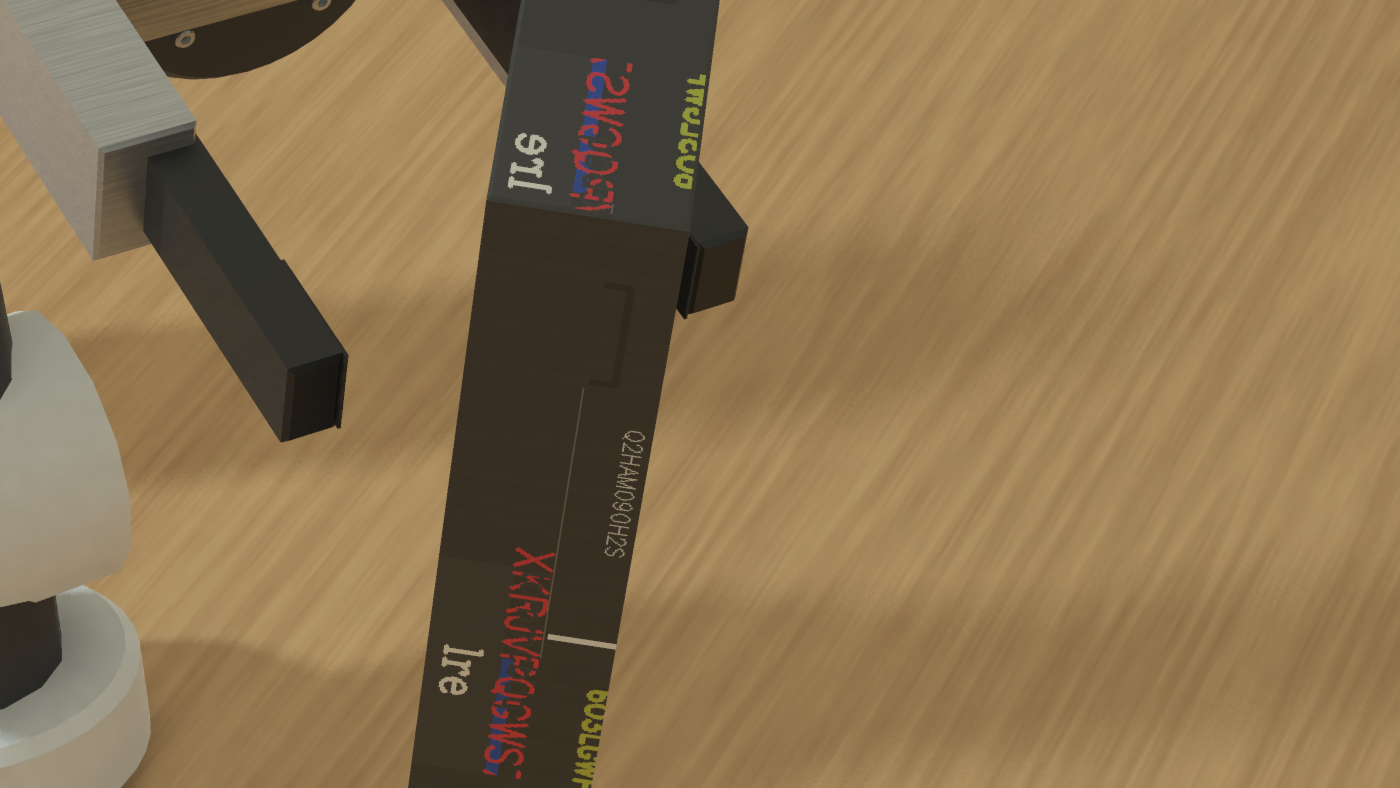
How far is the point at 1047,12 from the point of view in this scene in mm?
1802

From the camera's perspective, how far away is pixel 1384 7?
70.52 inches

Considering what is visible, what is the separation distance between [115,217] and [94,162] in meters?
0.02

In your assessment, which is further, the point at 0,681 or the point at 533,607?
the point at 0,681

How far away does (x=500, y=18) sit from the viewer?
104.6 centimetres

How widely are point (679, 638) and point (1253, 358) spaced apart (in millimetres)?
244

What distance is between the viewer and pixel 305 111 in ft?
5.79

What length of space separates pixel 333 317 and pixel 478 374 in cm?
73.2

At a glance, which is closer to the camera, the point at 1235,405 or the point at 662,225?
the point at 662,225

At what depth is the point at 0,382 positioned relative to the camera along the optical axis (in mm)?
1344

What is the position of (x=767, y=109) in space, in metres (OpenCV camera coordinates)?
(0.025, -0.105, 1.747)

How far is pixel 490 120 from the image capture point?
1750mm

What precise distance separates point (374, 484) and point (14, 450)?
8.54 inches

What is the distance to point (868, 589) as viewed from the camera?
1.47 meters

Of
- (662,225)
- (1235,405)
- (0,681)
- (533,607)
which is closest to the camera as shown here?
(662,225)

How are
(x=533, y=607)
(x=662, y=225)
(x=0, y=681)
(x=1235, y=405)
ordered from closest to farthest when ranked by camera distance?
(x=662, y=225), (x=533, y=607), (x=0, y=681), (x=1235, y=405)

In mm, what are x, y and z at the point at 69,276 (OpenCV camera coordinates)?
(-222, -41, 1666)

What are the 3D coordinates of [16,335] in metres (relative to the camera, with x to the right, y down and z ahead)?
(-0.197, -0.017, 1.364)

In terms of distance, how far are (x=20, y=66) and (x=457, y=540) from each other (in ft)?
0.51

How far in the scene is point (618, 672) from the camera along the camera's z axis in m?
1.44

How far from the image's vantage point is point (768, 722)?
55.62 inches

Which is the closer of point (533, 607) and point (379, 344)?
point (533, 607)

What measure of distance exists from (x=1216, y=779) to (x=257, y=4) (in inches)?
17.93
